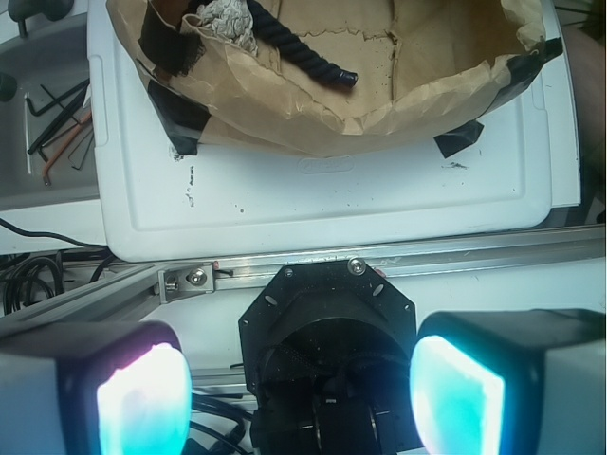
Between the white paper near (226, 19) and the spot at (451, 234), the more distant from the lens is the spot at (451, 234).
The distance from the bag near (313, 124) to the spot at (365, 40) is 0.173 m.
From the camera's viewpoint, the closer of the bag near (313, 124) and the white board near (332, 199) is the bag.
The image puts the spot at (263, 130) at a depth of 0.169 m.
